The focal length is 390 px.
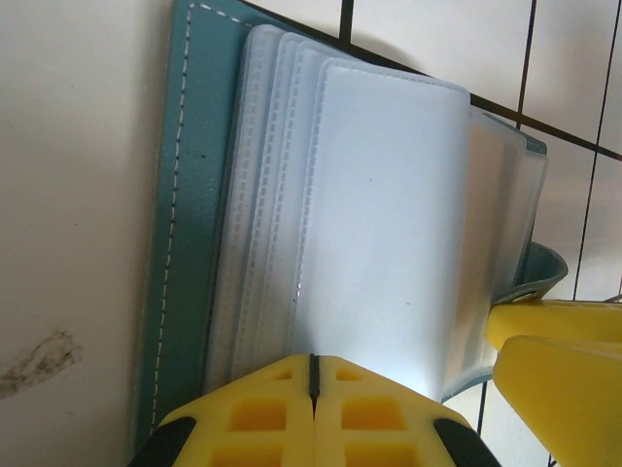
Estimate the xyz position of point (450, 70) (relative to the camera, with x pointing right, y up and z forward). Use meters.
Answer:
(0.047, 0.054, 0.126)

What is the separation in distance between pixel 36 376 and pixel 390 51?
0.112m

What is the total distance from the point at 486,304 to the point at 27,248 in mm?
150

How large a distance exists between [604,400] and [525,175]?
101mm

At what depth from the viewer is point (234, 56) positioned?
0.077 meters

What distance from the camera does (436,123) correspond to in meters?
0.096

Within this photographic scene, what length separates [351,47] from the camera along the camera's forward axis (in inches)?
3.90

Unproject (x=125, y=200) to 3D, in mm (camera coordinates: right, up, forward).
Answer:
(-34, 6, 71)

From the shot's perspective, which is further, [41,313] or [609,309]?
[609,309]

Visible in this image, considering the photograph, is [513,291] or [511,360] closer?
[511,360]

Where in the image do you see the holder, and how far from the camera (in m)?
(185,214), 0.076 m

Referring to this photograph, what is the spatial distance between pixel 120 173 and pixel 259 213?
0.028 m

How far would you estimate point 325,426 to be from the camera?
0.062 metres

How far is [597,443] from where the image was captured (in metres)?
0.082

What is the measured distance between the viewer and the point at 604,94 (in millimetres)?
217

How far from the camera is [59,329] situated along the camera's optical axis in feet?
0.221

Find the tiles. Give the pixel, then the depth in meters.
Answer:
(436,40), 0.120 meters

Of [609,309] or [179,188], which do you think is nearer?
[179,188]

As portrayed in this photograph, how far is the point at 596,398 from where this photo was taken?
0.084 m
